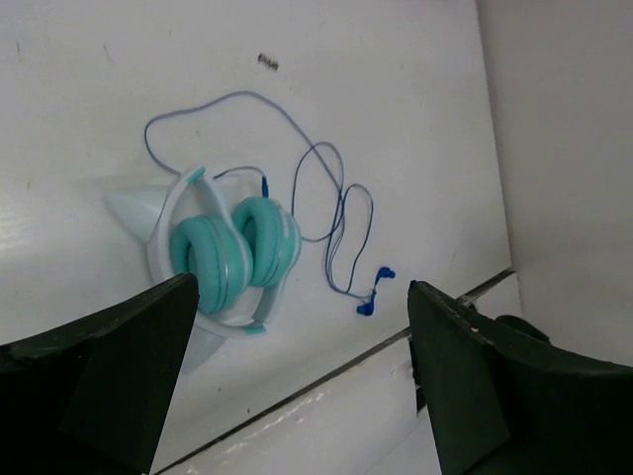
From this vantage point, how far off is the teal ear cushion seen at [205, 249]? A rough figure will do. Tell me briefly. 320 millimetres from the camera.
In this image, how far are the gripper's fingertips from the headphones? A rough figure will do. Tell me briefly. The gap is 195 millimetres.
Looking at the image, how far left or right of the fingertips is the teal ear cushion seen at [205, 249]? A rough figure will do. Tell me briefly. That's 87 millimetres left.
